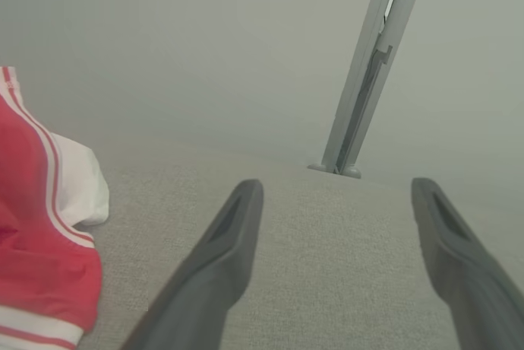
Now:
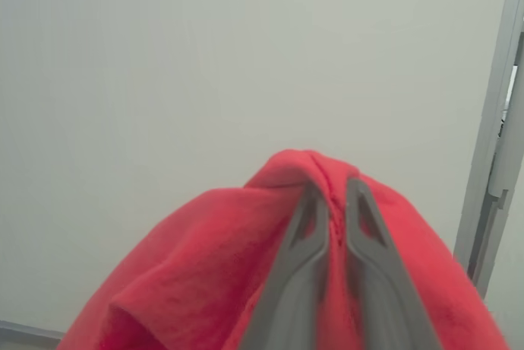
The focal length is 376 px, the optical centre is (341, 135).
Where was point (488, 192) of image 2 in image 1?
[376, 48]
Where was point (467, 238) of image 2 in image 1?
[354, 87]
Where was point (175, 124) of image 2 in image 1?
out of view
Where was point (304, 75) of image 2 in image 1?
out of view
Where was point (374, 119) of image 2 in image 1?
out of view
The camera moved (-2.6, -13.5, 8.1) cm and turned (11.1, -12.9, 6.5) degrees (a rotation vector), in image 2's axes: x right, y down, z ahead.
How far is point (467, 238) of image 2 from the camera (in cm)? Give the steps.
Match in image 1: (354, 87)
Lens distortion: small
Without the rotation = (354, 87) rotated by (-11.1, 12.9, -6.5) degrees = (439, 154)
Shift in y = 154 - 238 = -84 px
Pixels from centre = 154 - 135 = 19 px
Depth = (focal length * move down - pixels from centre * move ahead) / shift = (376 * (-13.5) - 19 * 8.1) / (-84) = (-5076 - 153.9) / (-84) = -5229.9 / (-84) = 62.3 cm
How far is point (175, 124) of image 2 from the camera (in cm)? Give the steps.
Match in image 1: out of view, so can't triangulate
Depth by eye: about 60.9 cm
